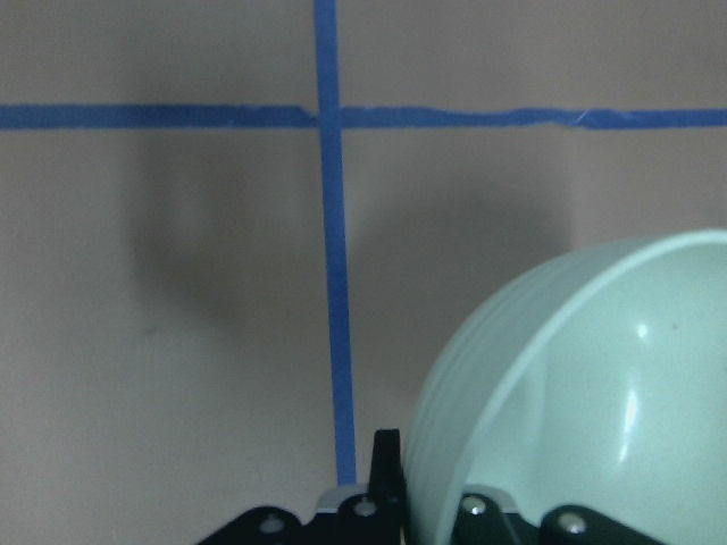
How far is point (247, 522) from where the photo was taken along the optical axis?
10.8 cm

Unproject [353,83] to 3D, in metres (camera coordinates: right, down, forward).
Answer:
(-0.007, -0.087, 0.242)

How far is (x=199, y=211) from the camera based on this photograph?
23.1 centimetres

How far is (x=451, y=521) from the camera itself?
114 millimetres

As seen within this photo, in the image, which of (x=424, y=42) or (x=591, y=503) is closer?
(x=591, y=503)

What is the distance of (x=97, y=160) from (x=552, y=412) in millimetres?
207

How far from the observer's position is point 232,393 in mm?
243

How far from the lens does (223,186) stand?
232 millimetres

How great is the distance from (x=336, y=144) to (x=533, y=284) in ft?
0.43

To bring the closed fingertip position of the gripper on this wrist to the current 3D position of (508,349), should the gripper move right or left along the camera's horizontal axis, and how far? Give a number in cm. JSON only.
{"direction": "right", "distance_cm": 2.1}

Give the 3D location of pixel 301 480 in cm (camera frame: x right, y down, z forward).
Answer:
(-3.3, 10.2, 25.6)

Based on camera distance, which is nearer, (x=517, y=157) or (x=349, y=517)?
(x=349, y=517)

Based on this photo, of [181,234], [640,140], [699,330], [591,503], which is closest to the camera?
[699,330]

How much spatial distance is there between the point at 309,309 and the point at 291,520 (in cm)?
14.2

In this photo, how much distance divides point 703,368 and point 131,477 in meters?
0.24

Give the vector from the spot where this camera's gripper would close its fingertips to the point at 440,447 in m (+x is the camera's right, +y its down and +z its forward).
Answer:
(0.005, -0.017, -0.038)

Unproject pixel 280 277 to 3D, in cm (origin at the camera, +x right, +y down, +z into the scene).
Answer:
(-4.1, 0.3, 24.2)

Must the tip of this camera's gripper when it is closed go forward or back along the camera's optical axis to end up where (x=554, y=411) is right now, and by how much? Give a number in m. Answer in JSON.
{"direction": "forward", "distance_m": 0.028}

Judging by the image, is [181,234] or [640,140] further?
[640,140]

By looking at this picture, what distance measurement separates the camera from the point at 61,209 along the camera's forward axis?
0.22 metres

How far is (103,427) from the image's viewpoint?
0.761ft

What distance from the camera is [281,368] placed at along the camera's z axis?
0.25 meters

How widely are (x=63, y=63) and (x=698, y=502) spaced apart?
0.984ft

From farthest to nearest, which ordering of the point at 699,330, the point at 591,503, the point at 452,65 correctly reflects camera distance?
the point at 452,65
the point at 591,503
the point at 699,330

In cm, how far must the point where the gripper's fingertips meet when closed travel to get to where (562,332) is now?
7.0

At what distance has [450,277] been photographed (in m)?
0.26

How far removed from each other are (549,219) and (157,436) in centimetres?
21.6
